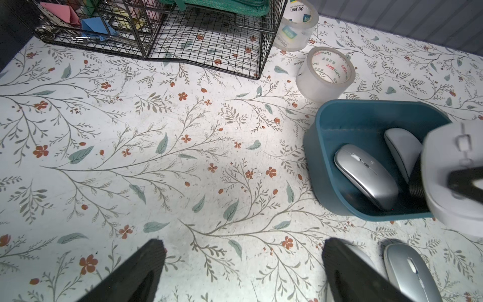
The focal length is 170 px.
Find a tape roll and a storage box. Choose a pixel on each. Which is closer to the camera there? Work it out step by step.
Tape roll: pixel (331, 76), depth ≈ 36.0 cm
Storage box: pixel (353, 122), depth ≈ 30.3 cm
Depths: 30.3 < 36.0
Answer: storage box
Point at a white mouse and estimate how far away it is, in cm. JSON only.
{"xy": [405, 146], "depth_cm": 29.5}
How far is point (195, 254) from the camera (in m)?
0.215
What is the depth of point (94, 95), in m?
0.278
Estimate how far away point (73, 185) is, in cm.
22.5
